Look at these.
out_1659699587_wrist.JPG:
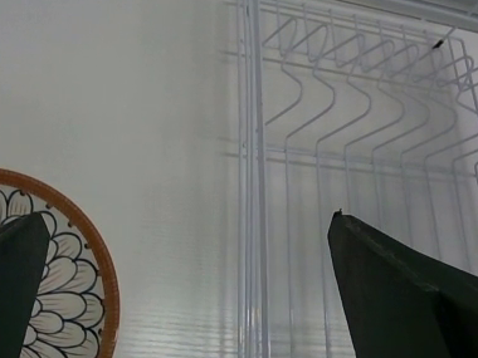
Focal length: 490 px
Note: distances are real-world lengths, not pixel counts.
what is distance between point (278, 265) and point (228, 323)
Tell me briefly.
Close to 68 millimeters.
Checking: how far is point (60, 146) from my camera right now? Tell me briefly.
It's 403 millimeters away.
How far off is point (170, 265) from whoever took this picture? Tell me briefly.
I'd estimate 400 millimeters.
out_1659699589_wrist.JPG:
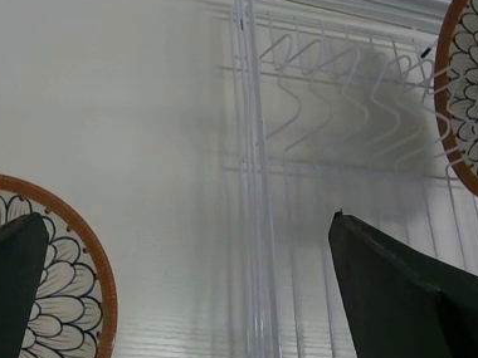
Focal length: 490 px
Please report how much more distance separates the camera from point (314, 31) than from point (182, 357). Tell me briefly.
Roughly 176 millimeters farther from the camera.
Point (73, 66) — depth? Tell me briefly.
Point (73, 66) sits about 444 millimeters away.
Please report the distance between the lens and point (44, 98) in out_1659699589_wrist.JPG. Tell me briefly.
Approximately 423 millimeters.
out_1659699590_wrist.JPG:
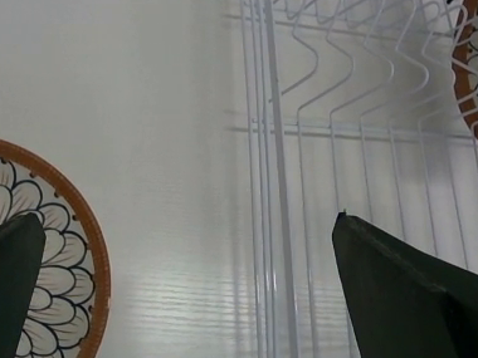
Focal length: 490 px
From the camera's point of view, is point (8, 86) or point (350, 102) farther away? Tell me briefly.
I think point (350, 102).
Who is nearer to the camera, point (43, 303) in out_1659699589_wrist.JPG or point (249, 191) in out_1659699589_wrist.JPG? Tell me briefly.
Closer: point (43, 303) in out_1659699589_wrist.JPG
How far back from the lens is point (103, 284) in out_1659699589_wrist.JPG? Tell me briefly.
That's 357 millimeters.
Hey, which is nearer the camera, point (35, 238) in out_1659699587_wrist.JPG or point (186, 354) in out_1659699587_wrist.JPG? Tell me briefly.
It's point (35, 238) in out_1659699587_wrist.JPG.
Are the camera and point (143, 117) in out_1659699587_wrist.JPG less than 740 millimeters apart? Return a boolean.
true
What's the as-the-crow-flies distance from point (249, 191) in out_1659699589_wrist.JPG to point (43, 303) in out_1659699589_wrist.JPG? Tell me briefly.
About 200 millimeters, straight-line.
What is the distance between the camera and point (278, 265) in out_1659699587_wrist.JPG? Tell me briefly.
432 millimeters from the camera.
